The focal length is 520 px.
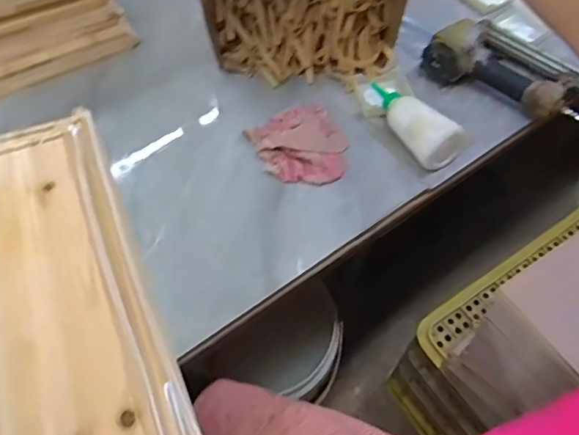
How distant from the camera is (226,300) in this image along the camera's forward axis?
0.572 m

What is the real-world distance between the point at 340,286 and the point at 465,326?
13.93 inches

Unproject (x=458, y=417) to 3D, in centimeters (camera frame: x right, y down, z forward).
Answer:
(30.1, 35.0, 95.8)

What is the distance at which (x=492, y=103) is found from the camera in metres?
0.725

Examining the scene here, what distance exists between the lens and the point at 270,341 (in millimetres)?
863

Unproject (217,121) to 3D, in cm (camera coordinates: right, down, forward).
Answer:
(-9.7, -13.1, 69.5)

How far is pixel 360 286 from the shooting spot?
49.23 inches

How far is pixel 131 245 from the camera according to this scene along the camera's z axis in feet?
1.942

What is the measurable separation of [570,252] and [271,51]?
49.5cm

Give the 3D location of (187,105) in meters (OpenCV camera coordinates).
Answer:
(-0.141, -0.158, 0.719)

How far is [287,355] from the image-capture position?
2.835 feet

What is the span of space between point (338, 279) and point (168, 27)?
697 mm

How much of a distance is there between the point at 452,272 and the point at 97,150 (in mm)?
860

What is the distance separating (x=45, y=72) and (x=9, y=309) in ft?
1.200

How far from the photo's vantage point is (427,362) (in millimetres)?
963

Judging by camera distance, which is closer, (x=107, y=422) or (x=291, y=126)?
(x=107, y=422)

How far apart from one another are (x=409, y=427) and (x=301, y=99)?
2.432ft

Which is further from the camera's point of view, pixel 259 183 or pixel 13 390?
pixel 259 183

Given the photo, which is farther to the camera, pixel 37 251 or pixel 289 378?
pixel 289 378

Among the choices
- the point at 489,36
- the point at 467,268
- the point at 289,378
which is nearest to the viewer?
the point at 489,36

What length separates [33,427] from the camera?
46.4 centimetres

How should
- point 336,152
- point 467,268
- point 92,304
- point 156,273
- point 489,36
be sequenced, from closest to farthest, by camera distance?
point 92,304 → point 156,273 → point 336,152 → point 489,36 → point 467,268

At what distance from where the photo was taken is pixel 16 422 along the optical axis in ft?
1.524
